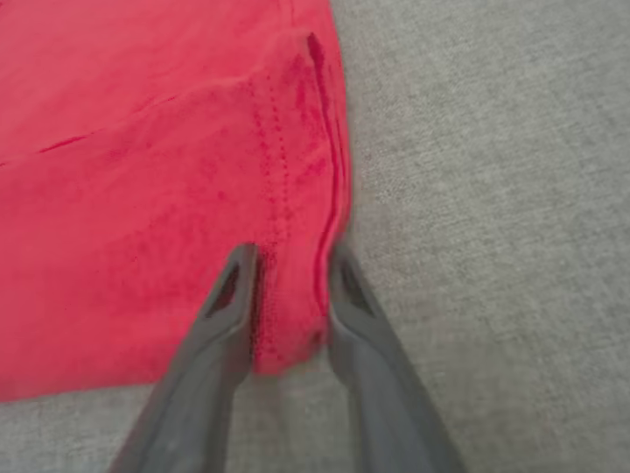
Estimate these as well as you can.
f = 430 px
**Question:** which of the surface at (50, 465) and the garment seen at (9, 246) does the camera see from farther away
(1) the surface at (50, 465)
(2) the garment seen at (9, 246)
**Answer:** 2

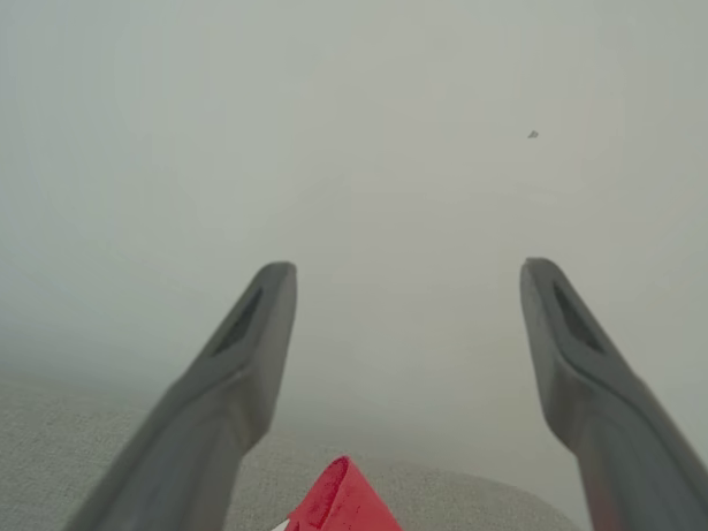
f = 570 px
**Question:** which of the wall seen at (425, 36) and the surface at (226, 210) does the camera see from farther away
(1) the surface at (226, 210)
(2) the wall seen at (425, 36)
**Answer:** 1

